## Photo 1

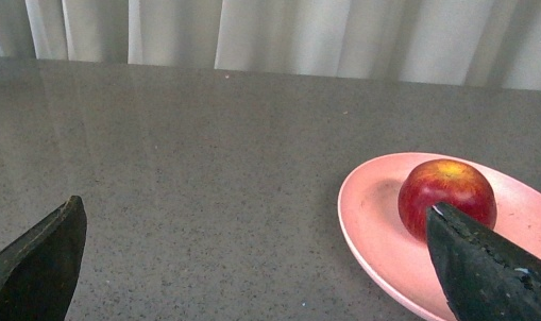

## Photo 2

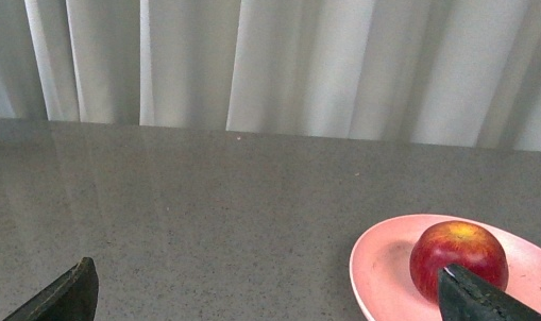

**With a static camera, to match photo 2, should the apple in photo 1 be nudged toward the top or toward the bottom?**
toward the bottom

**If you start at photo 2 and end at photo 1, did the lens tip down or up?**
down

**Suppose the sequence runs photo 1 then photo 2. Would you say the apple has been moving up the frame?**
no

